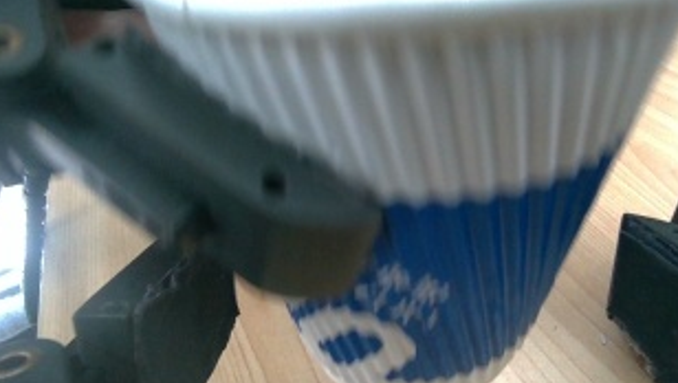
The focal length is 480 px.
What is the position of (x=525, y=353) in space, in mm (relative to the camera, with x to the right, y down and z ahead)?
(75, 65, 184)

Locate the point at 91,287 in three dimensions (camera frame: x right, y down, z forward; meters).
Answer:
(-0.123, 0.048, 0.248)

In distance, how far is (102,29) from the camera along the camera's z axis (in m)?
0.116

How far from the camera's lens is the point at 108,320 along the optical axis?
64 millimetres

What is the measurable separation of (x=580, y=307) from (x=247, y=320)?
14.7 cm

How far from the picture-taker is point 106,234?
280mm

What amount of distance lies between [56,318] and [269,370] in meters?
0.115

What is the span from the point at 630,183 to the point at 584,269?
75 millimetres

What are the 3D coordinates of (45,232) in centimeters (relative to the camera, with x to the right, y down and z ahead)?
(-16.9, 2.4, 28.9)

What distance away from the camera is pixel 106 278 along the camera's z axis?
0.252m

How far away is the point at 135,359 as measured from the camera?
64mm

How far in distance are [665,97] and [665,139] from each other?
0.176 ft

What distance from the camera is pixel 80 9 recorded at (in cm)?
11.2

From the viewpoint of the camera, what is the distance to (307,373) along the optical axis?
0.192m

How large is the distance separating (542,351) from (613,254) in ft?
0.220

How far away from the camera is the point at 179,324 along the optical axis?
0.073 m

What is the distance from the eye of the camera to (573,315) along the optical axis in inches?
7.61
